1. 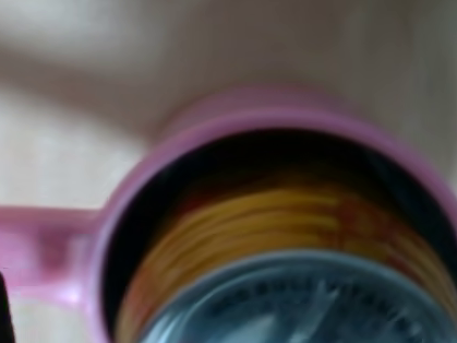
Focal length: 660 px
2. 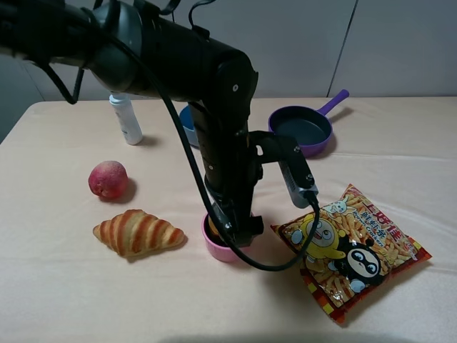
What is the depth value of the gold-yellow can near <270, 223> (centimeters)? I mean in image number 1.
It's about 11.1 centimeters away.
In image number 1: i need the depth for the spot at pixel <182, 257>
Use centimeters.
Roughly 11.4 centimeters from the viewpoint.
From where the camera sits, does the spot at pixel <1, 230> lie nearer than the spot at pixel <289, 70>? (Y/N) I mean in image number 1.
Y.
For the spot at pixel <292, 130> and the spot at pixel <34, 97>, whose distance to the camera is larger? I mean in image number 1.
I'd go with the spot at pixel <34, 97>.
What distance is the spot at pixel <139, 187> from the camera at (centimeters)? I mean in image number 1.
14.0 centimeters, roughly.
